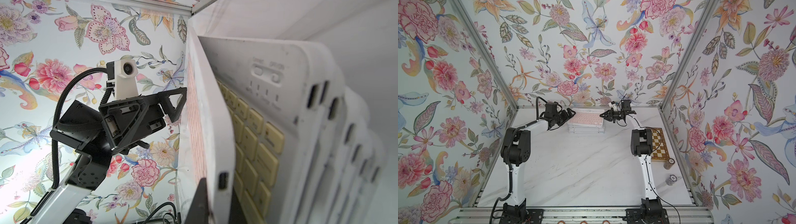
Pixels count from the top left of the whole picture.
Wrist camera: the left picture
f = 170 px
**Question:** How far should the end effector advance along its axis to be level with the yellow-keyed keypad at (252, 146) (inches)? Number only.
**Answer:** 0.4

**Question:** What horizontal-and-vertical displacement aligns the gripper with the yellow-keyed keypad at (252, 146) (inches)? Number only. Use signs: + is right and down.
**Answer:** 0.8, -0.7

